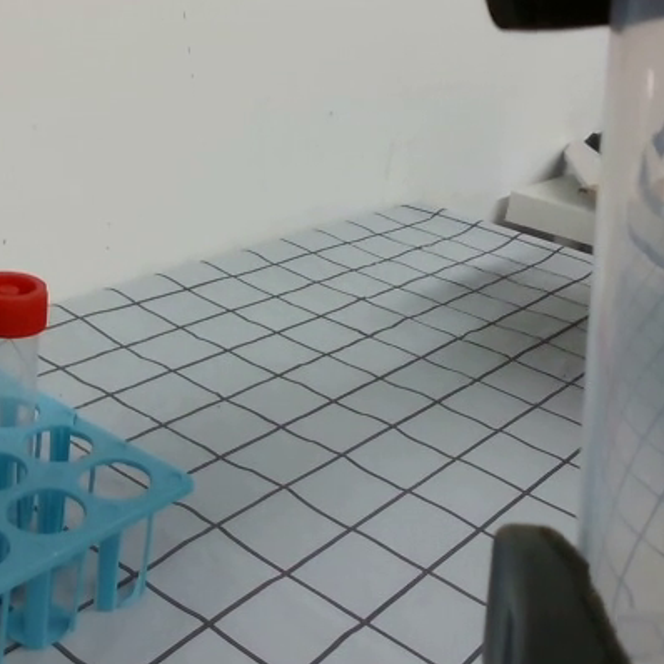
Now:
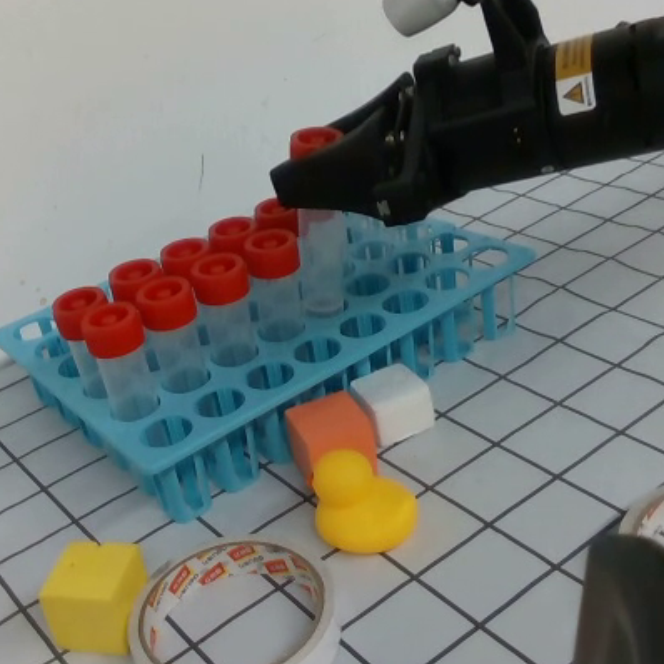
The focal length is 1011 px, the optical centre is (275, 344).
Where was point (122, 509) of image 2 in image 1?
out of view
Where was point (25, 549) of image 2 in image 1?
out of view
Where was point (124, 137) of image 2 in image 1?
out of view
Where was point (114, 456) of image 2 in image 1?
out of view
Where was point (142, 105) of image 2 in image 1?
out of view
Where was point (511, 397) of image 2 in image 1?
out of view
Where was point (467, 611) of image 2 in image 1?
out of view
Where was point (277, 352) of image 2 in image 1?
out of view
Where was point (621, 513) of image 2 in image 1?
out of view
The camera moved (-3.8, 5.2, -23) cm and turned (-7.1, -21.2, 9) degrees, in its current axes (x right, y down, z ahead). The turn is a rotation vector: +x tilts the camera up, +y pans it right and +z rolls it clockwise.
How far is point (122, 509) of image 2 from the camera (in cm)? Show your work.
Same point in image 1: out of view, so can't triangulate
Depth by eye ≈ 53.0 cm
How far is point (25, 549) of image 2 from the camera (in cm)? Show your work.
Same point in image 1: out of view, so can't triangulate
Depth by eye ≈ 51.5 cm
